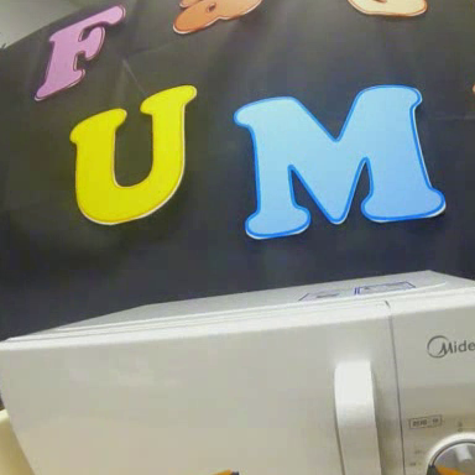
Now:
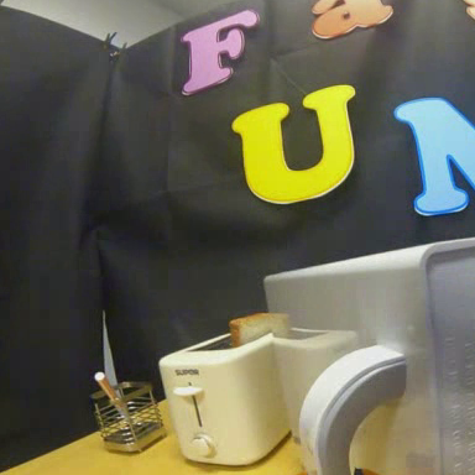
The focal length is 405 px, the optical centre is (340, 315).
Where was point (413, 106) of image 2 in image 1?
[257, 108]
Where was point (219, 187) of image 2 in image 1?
[52, 204]
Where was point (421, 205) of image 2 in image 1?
[253, 227]
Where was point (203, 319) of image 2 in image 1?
hidden
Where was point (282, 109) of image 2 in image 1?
[120, 115]
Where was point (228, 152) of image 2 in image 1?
[63, 165]
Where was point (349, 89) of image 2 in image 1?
[191, 90]
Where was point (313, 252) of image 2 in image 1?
[136, 283]
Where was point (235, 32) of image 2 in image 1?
[98, 30]
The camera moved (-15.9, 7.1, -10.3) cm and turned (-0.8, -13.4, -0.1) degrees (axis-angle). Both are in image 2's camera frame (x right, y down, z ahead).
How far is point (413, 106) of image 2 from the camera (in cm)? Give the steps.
Match in image 1: (257, 108)
Lens distortion: too large to triangulate
Depth by eye ~ 78.4 cm
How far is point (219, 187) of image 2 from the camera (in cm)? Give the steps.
Match in image 1: (52, 204)
Lens distortion: too large to triangulate
Depth by eye ~ 91.5 cm
